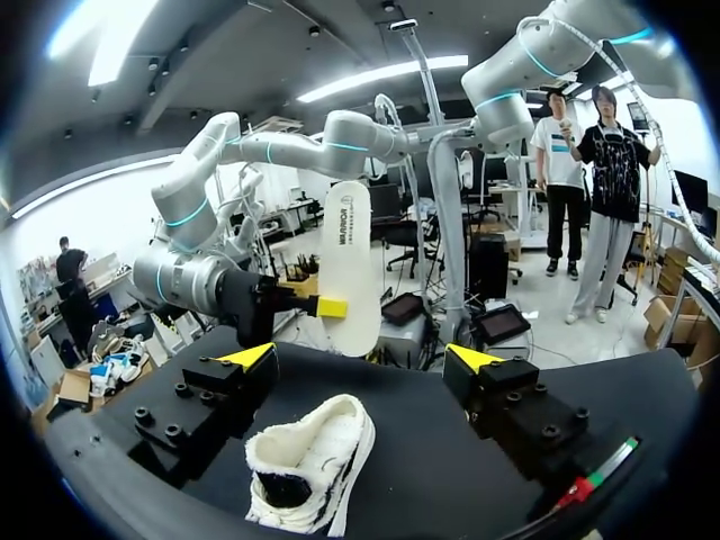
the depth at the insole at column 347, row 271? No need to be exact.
0.32 m

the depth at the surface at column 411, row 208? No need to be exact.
1.49 m

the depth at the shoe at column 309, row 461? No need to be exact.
0.21 m

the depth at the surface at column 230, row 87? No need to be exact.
2.77 m

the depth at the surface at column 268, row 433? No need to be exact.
0.17 m

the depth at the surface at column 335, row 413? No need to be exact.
0.27 m

